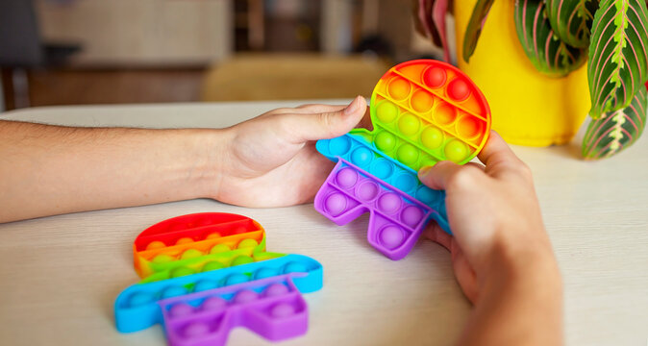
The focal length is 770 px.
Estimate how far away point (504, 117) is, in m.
0.763
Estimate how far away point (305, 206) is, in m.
0.637
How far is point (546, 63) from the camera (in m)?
0.715
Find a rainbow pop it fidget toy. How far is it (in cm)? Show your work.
Position in the image: (401, 150)
Edges: (345, 223), (457, 69)
Size in the image = sqrt((457 - 345)^2 + (223 - 69)^2) = 190 px
True size ≈ 14.5 cm
Distance from the camera = focal length * true size / size in the image = 770 * 14.5 / 190 = 58.8 cm
